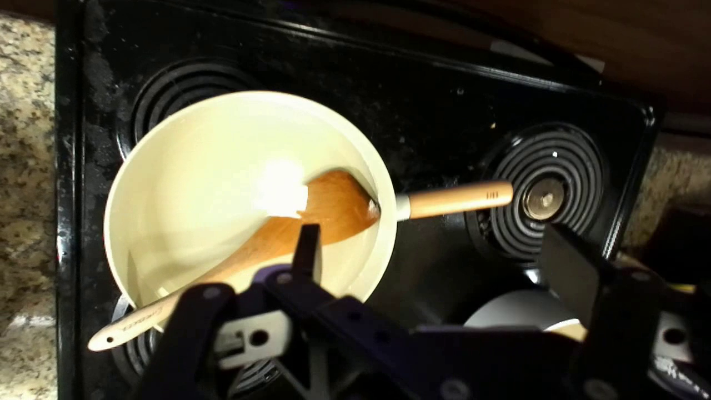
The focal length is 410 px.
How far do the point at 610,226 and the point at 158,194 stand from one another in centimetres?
62.1

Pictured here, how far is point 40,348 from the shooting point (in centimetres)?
49.9

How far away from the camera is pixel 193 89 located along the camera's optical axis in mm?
420

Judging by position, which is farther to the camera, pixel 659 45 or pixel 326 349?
pixel 659 45

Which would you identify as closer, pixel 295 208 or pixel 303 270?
pixel 303 270

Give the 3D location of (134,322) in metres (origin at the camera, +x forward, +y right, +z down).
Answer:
(0.382, -0.210, 0.114)

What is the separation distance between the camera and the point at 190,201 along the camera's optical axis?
0.433m

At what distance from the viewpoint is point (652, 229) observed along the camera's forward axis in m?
0.733

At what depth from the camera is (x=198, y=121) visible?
37.9cm

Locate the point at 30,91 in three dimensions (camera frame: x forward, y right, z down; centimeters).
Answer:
(42.7, -34.3, -11.4)

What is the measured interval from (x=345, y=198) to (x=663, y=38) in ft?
4.778

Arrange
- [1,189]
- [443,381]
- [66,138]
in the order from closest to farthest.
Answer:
[443,381] → [66,138] → [1,189]

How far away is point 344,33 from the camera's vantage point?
0.442 meters

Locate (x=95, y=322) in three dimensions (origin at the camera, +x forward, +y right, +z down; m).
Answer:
(0.457, -0.294, 0.136)

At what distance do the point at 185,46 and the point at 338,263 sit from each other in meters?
0.288

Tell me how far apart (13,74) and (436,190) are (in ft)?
1.536

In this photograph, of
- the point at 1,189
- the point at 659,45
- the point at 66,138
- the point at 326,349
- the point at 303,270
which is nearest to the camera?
the point at 326,349

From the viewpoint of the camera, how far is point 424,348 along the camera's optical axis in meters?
0.080

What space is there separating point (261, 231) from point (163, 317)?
126mm

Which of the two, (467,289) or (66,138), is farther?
(467,289)

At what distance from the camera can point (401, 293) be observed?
0.564 metres

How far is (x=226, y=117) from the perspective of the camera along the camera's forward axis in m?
0.391

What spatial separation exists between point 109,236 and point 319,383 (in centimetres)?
35.2
